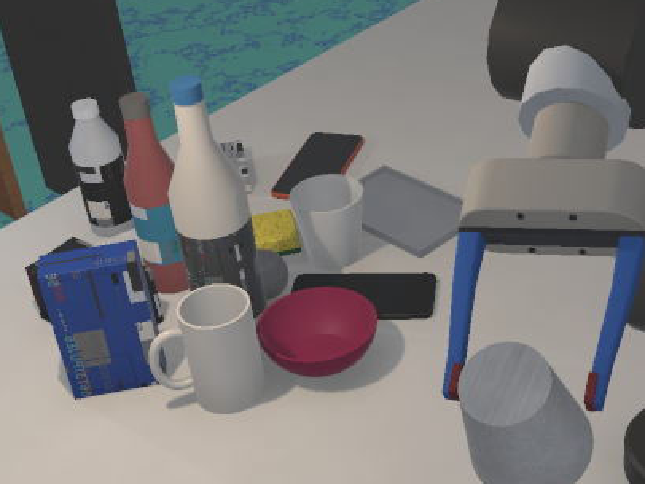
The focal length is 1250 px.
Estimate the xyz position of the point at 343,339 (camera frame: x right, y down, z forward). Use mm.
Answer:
(22, 102, 1296)

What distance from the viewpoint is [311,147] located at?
64.34 inches

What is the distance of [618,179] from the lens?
0.79m

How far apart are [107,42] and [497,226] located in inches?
71.18

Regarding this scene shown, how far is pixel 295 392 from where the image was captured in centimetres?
124.3

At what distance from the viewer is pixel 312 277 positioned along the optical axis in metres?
1.39

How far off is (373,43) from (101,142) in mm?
575

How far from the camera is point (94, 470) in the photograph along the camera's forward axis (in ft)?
3.88

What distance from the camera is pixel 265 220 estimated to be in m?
1.47

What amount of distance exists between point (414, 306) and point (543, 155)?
20.63 inches

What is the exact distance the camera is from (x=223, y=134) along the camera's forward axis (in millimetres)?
1709

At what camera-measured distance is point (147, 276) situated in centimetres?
132.8

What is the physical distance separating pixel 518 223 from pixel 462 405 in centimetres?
15.1

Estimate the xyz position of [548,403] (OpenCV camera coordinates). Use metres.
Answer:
(0.128, 0.092, 0.700)
